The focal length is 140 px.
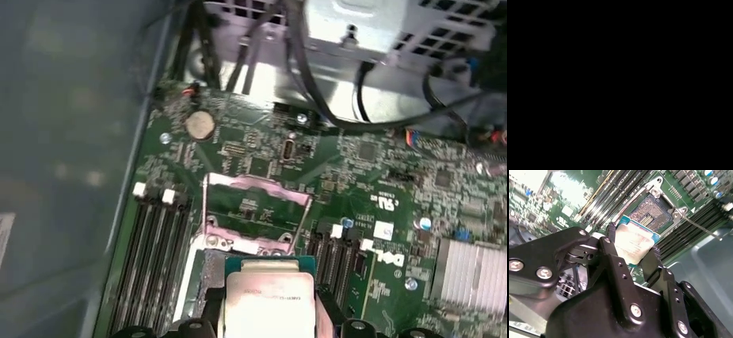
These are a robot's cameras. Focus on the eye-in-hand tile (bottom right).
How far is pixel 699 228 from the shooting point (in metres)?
0.206

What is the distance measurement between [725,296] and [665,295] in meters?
0.113

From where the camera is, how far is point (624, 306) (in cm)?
6.0

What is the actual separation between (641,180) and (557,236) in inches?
5.43

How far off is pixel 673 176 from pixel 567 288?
0.889 feet

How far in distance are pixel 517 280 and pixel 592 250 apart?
2.14 inches

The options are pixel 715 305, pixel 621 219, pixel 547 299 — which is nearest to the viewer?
pixel 547 299

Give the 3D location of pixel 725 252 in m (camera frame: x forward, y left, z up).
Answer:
(0.186, -0.141, 0.001)

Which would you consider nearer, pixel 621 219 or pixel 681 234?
pixel 621 219

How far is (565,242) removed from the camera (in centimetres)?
8.6

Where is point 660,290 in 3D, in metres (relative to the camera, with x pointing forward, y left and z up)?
(0.099, -0.029, -0.027)

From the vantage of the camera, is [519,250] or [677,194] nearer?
[519,250]

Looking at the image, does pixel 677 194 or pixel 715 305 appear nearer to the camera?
pixel 715 305

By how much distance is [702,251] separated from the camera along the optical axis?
0.215 meters

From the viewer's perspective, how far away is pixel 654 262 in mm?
133

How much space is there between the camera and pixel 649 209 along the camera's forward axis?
0.635 ft

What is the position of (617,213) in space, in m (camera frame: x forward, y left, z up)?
(0.201, 0.004, 0.057)

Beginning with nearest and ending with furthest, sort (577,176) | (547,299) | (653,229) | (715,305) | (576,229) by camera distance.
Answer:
(547,299)
(576,229)
(715,305)
(577,176)
(653,229)

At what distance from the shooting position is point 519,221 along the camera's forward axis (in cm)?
21.4

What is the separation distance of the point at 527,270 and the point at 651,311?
0.207ft

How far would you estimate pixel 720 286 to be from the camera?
0.164 metres

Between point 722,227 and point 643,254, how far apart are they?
147mm

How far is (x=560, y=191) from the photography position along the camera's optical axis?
7.37 inches
